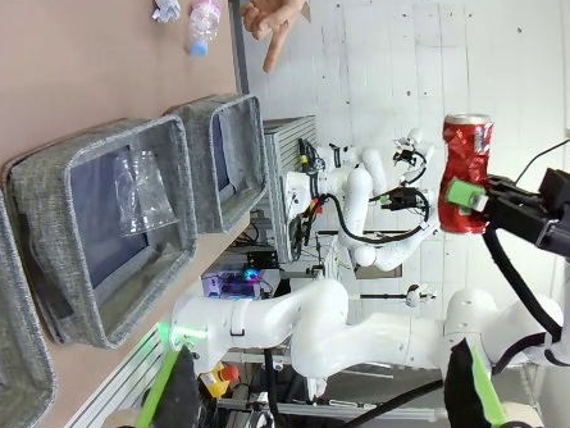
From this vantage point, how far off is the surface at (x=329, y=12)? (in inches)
Depth: 136.0 in.
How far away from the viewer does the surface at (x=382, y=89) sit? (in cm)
Estimated at 352.2 cm.
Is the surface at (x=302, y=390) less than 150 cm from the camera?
No.
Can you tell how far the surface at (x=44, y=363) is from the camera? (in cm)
Depth: 37.5 cm.
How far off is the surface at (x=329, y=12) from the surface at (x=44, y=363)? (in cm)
Estimated: 358.2 cm.
